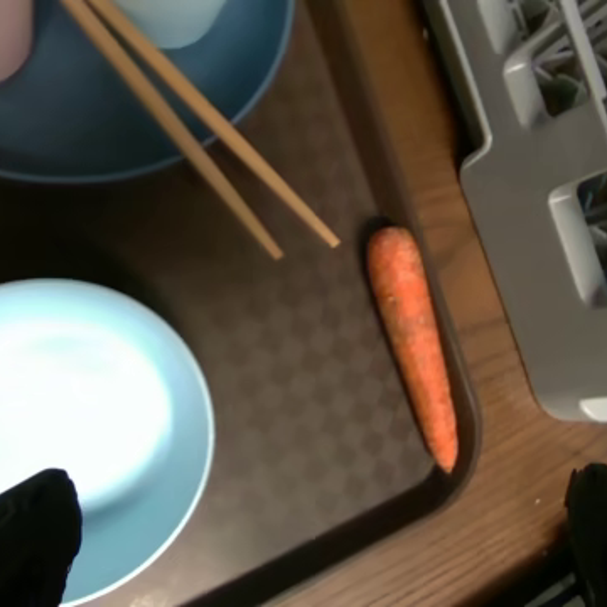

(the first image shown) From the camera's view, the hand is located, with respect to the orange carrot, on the left.
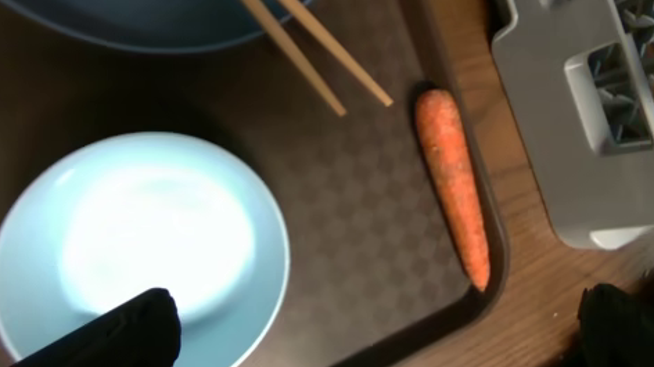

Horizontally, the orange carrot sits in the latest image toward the right.
